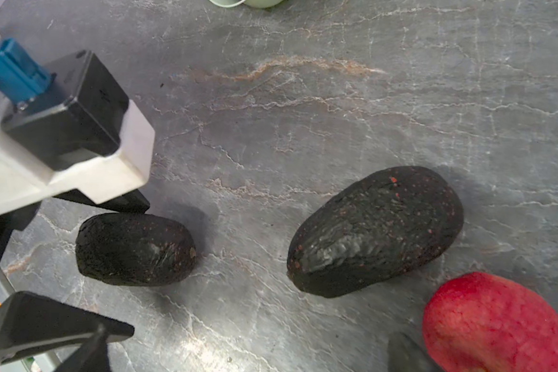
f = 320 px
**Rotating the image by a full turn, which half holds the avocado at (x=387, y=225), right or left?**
right

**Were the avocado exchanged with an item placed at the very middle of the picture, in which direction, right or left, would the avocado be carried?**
left

